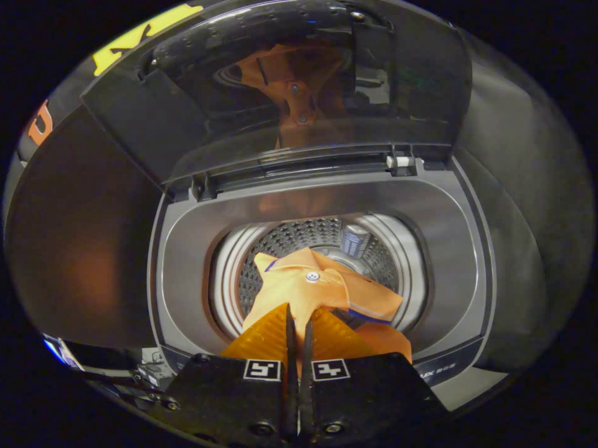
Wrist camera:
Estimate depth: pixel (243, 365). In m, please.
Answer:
0.060 metres
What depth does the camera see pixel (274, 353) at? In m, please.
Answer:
0.079 metres
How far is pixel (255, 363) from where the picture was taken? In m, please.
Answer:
0.062 metres
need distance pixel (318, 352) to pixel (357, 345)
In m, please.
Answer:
0.022 metres
